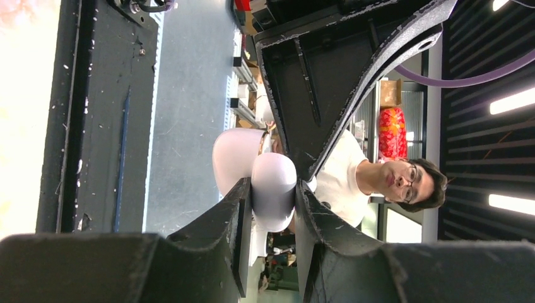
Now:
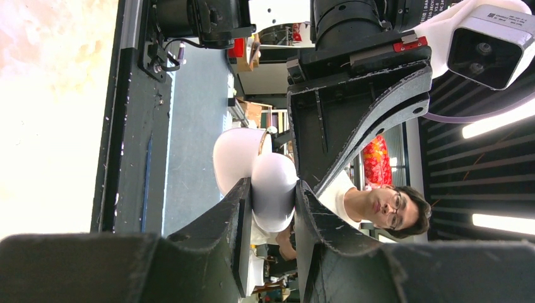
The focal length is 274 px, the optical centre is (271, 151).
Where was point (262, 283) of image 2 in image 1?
[265, 254]
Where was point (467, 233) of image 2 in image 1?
[480, 213]
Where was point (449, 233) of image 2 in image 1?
[462, 212]
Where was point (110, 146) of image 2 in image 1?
[71, 102]
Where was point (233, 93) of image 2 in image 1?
[241, 52]
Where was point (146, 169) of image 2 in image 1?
[122, 132]
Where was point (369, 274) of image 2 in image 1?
on the gripper
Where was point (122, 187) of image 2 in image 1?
[88, 152]
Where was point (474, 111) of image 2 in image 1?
[506, 85]
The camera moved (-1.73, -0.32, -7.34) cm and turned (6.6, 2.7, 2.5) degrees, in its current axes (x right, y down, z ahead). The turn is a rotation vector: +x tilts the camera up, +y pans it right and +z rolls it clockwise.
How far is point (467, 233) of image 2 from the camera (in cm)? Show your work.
In image 1: (480, 213)
Lens distortion: small
With the camera's turn undone = (480, 213) rotated by (-6.6, -2.7, -2.5) degrees = (469, 235)
Shift in x = 469 − 467 = 2 px, too small to triangulate
Depth by eye ≈ 315.5 cm
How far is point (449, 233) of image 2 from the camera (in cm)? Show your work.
In image 1: (462, 212)
Lens distortion: small
With the camera's turn undone = (462, 212) rotated by (-6.6, -2.7, -2.5) degrees = (452, 235)
Shift in x = 452 − 449 = 3 px, too small to triangulate
Depth by eye ≈ 347.0 cm
